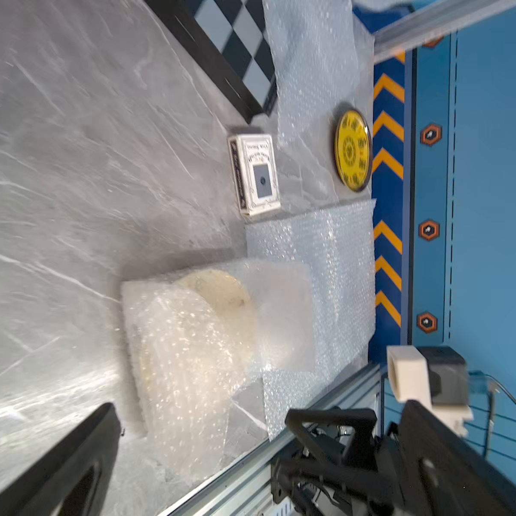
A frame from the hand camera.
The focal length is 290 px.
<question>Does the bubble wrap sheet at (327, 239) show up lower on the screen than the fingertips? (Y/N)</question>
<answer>N.</answer>
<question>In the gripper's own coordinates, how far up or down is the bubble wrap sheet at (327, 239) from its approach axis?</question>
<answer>The up/down move of the end effector in its own frame that lines it up with the bubble wrap sheet at (327, 239) is 12.5 centimeters down.</answer>
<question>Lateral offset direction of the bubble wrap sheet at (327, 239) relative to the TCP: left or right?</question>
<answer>Right, that's it.</answer>
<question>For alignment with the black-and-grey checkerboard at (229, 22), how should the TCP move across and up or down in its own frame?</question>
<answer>The gripper should go 3.4 centimeters to the left and 15.5 centimeters up.</answer>
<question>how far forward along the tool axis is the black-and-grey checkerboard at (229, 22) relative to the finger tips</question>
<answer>Roughly 31.8 centimeters.</answer>
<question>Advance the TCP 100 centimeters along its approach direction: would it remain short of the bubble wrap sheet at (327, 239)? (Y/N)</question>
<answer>N</answer>
